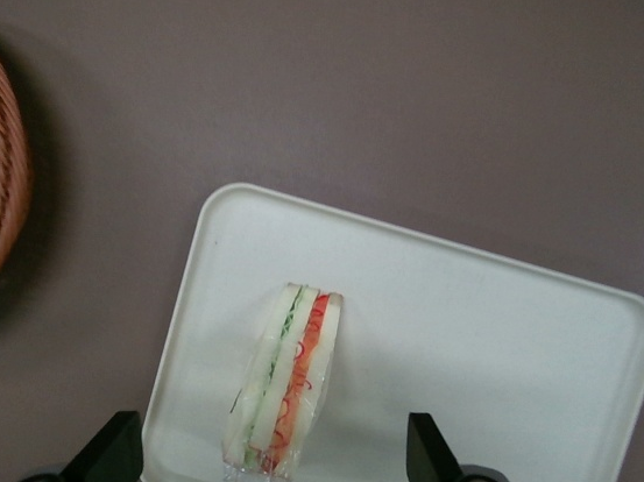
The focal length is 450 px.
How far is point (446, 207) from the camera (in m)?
0.362
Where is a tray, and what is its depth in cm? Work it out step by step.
Location: (526, 360)
Endpoints: (169, 331), (621, 459)
Apparent size = sqrt((621 - 169)^2 + (459 - 331)^2) = 470 px
Actual size ≈ 37.9 cm
Depth = focal length * actual size / apparent size = 450 * 37.9 / 470 = 36.3 cm
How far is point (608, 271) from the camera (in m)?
0.360
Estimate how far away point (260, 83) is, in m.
0.362
